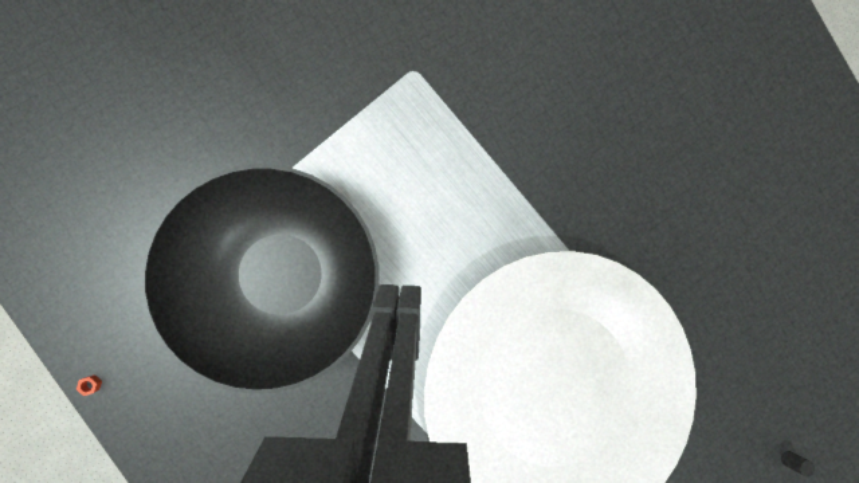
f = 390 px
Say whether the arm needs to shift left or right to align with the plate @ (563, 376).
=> Right.
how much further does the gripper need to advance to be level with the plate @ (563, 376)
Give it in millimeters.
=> 166 millimeters or so.
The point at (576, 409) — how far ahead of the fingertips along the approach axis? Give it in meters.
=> Around 0.158 meters forward.
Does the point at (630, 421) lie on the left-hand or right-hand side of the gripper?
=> right
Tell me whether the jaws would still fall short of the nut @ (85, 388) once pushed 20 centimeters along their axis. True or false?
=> false
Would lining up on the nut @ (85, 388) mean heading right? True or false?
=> false
